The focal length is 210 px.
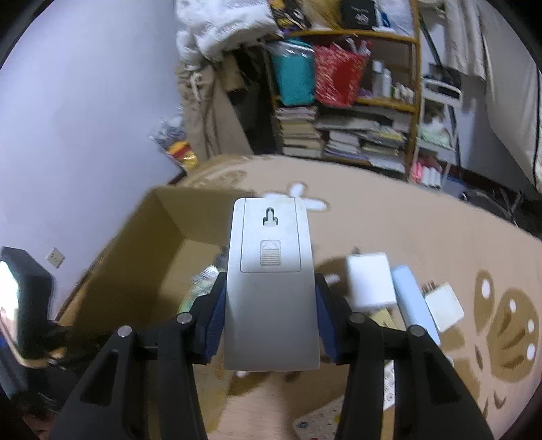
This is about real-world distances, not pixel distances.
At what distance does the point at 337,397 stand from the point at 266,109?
1155mm

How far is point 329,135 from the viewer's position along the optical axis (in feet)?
3.058

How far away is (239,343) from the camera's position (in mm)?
94

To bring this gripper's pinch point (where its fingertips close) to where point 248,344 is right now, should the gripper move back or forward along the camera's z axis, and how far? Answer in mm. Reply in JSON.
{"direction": "back", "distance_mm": 35}

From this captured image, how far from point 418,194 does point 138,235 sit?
0.441 m

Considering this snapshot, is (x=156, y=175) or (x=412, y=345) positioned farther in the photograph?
(x=156, y=175)

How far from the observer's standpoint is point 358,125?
0.825 metres

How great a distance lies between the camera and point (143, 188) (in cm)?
102.3

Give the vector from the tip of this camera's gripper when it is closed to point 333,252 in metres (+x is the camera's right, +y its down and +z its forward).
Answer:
(0.080, -0.001, 0.128)

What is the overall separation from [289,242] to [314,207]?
0.208 m

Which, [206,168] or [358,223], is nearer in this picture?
[358,223]

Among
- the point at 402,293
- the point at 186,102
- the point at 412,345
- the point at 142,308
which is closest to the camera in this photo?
the point at 412,345

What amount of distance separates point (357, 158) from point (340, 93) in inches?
13.89

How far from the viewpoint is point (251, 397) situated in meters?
0.160

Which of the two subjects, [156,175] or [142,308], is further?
[156,175]

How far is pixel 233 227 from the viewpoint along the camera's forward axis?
12.9 cm

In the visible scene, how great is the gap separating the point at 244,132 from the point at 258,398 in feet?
3.443

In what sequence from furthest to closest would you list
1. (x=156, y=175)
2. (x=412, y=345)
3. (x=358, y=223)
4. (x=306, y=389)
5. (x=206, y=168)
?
(x=156, y=175) > (x=206, y=168) > (x=358, y=223) > (x=306, y=389) > (x=412, y=345)

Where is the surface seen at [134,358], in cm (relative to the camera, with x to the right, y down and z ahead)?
(-4.9, 4.9, 5.3)

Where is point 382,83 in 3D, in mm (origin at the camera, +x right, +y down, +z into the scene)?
(506, -634, 673)

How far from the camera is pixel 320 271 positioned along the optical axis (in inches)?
9.61

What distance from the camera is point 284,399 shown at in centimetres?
15.4

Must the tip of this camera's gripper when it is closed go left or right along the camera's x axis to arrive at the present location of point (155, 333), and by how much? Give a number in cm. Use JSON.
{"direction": "left", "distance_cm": 4.8}

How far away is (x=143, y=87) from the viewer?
2.566ft

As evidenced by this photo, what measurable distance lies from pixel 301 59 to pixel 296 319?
892 millimetres

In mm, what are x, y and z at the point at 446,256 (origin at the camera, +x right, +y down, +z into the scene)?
(251, 44, 216)

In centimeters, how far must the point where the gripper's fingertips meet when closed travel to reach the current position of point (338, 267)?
14.2
